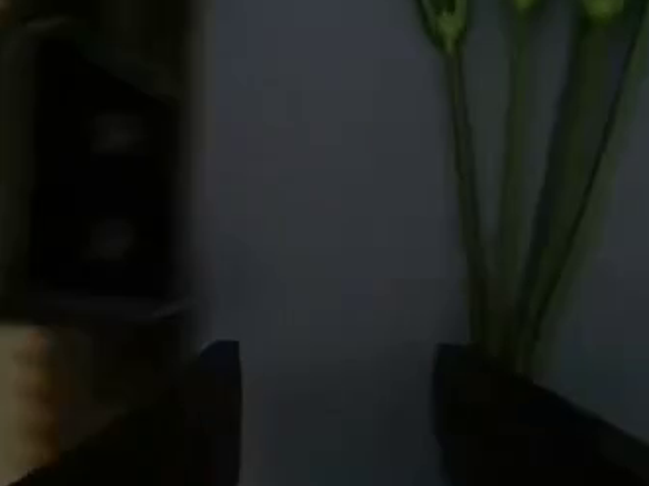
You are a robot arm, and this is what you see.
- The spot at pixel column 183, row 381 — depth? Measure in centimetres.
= 8.5
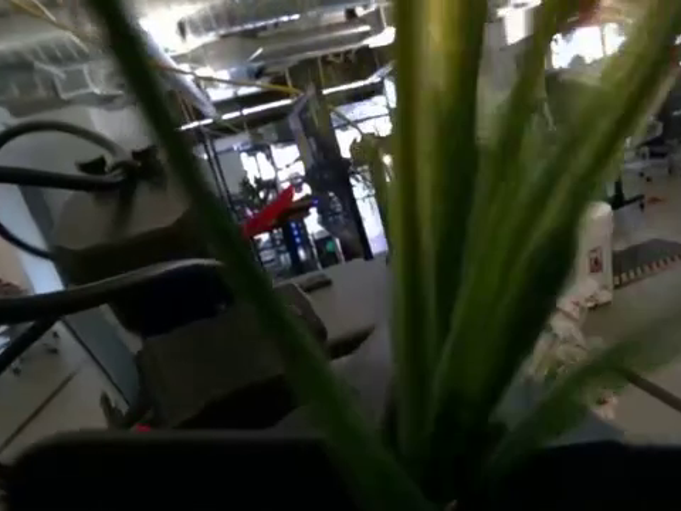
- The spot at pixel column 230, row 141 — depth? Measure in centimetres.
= 506.2
